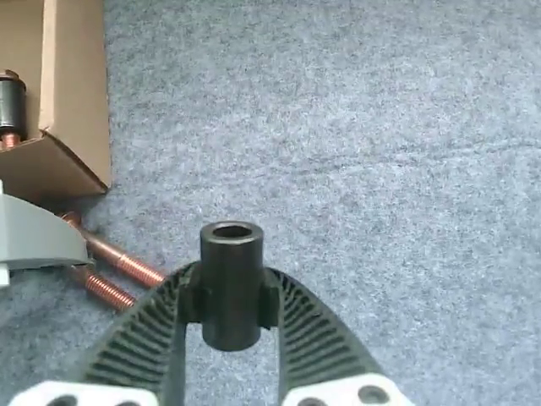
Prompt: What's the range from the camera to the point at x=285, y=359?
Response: Its depth is about 8.5cm.

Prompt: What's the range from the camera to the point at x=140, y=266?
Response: Its depth is about 20.0cm.

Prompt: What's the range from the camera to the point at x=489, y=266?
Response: Its depth is about 20.2cm.

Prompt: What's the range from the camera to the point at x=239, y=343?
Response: Its depth is about 11.4cm.

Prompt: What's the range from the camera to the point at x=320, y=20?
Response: Its depth is about 26.7cm.

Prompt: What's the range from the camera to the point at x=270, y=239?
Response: Its depth is about 21.1cm.

